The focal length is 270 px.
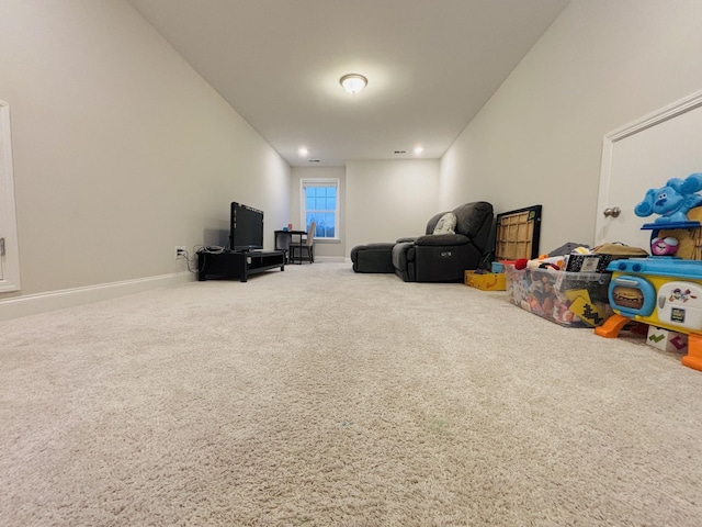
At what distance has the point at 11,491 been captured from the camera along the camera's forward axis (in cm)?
41

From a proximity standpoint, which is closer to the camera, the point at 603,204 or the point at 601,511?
the point at 601,511

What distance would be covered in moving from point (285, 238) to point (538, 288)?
5.01 m

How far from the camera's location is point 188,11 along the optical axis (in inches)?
83.7

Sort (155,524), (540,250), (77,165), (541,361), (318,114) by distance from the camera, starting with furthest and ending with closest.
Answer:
(318,114) → (540,250) → (77,165) → (541,361) → (155,524)

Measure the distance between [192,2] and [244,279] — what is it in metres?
2.31

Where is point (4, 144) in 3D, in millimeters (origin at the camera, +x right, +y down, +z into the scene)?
(-1768, -608, 1376)

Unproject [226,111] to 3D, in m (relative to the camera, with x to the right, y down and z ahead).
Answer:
(-1.62, -1.98, 3.51)

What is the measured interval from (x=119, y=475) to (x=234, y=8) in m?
2.91

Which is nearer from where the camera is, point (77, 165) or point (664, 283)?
point (664, 283)

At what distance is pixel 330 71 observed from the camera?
290cm

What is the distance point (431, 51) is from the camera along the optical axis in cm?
257

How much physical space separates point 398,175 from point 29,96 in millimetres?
5421

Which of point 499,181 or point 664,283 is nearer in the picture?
point 664,283

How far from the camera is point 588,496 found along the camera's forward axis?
421mm

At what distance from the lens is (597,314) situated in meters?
1.34

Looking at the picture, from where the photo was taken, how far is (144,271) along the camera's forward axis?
2.26m

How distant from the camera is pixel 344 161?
614 cm

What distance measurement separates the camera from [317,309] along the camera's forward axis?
5.51 feet

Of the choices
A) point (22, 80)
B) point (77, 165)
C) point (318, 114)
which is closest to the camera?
point (22, 80)

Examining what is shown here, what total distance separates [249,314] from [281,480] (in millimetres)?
1173

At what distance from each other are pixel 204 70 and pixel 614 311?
13.0 ft

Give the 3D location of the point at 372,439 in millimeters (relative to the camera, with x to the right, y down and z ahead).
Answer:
(43, 354, 542)
